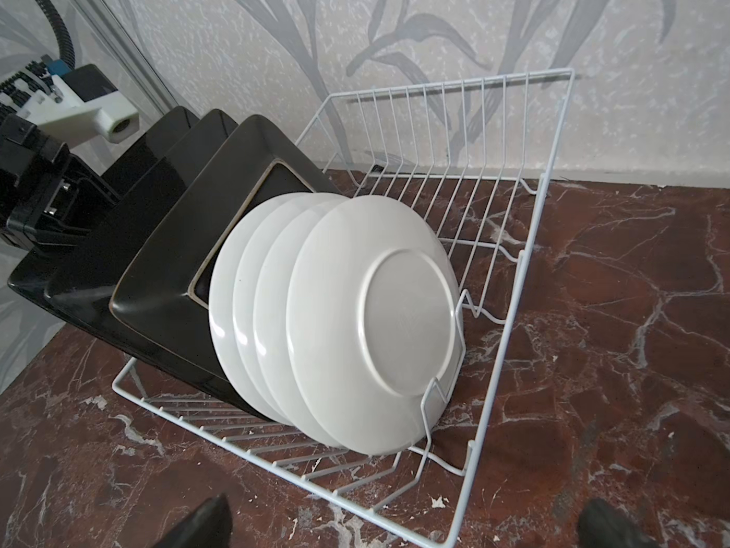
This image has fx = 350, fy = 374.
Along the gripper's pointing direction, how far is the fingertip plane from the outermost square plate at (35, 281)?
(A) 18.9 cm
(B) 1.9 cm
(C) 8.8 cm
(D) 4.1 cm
(A)
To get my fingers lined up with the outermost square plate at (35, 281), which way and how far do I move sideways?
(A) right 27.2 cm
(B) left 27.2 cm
(B)
